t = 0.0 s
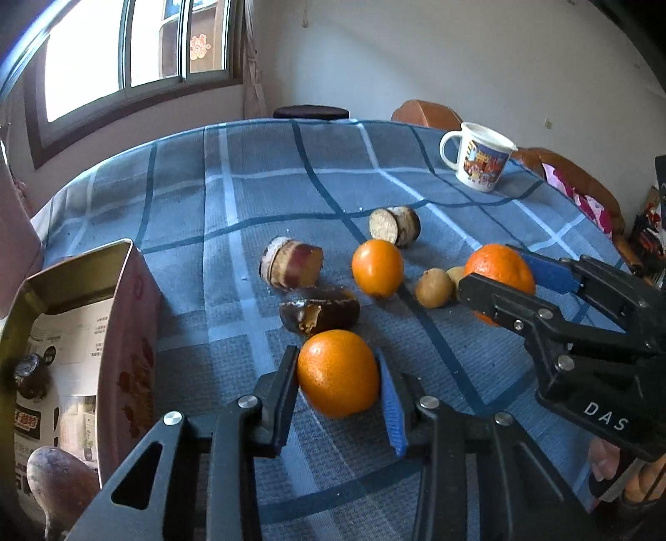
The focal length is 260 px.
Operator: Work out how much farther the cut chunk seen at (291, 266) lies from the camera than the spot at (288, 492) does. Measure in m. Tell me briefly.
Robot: Approximately 0.064m.
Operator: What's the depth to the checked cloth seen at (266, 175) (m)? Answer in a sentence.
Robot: The camera is 0.280m from the checked cloth seen at (266, 175).
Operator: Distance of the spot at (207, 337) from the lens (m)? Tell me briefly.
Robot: Depth: 0.139m.
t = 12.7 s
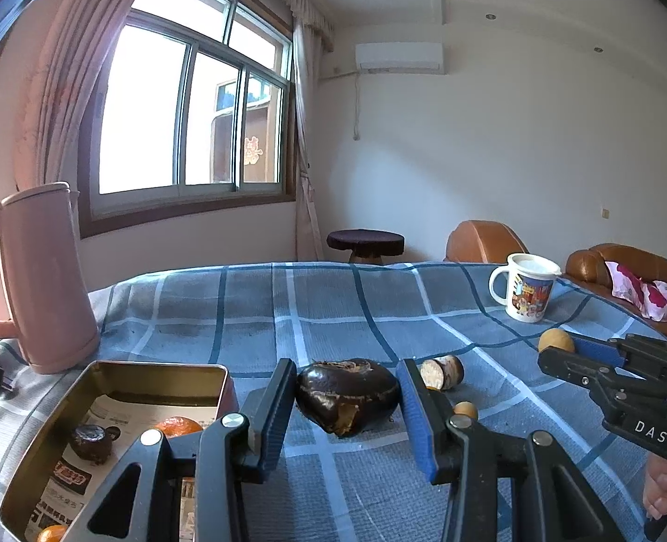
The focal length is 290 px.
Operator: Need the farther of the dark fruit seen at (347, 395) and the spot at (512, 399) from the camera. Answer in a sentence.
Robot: It would be the spot at (512, 399).
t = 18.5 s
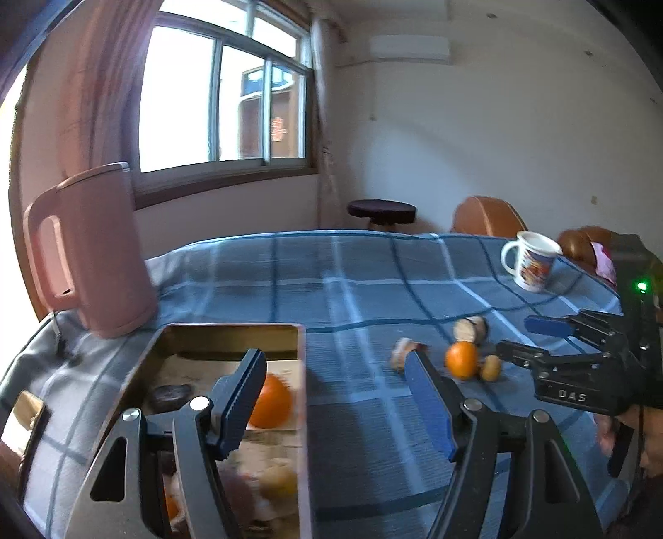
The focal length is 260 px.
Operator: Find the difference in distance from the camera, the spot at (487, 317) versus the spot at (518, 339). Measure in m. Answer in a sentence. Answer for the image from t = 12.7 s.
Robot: The spot at (487, 317) sits 0.078m further back.
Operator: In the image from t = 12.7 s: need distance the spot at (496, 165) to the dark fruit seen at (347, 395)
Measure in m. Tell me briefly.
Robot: 2.670m
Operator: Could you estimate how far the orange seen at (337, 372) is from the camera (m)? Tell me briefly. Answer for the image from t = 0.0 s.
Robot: Around 0.096m.
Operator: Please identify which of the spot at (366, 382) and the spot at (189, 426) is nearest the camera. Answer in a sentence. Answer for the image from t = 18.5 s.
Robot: That would be the spot at (189, 426).
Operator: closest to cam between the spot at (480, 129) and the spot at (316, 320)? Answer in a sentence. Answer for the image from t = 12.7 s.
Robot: The spot at (316, 320) is nearer the lens.
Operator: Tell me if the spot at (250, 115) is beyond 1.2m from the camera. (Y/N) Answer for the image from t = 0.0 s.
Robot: Y
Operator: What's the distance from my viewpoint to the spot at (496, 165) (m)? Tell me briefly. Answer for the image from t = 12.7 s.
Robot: Estimated at 2.122m.
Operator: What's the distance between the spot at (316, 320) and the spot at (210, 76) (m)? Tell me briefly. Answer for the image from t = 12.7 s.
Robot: About 1.781m.
